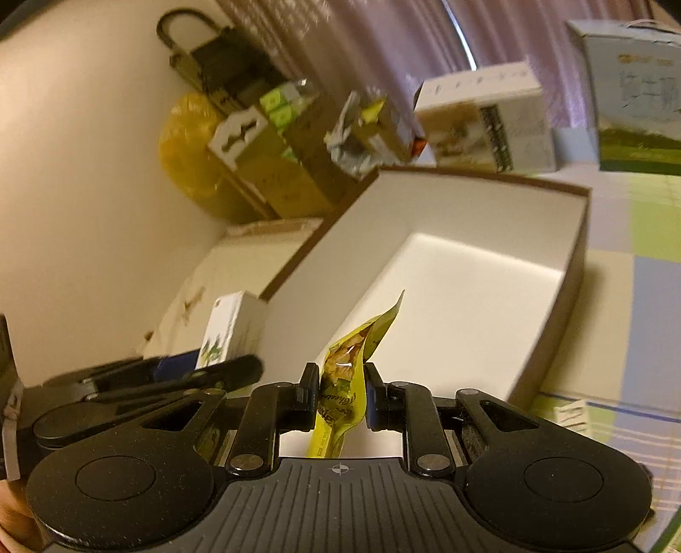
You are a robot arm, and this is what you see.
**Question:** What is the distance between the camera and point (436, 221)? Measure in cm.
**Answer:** It's roughly 37.2 cm from the lens.

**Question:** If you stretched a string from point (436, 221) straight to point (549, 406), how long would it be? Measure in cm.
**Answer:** Looks like 24.9 cm.

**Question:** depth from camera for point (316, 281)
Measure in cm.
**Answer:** Roughly 34.8 cm.

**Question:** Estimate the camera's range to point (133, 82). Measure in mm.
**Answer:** Looks like 1007 mm.

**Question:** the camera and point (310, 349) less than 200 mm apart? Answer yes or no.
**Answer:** No

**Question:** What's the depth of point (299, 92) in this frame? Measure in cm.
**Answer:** Looks like 111.6 cm.

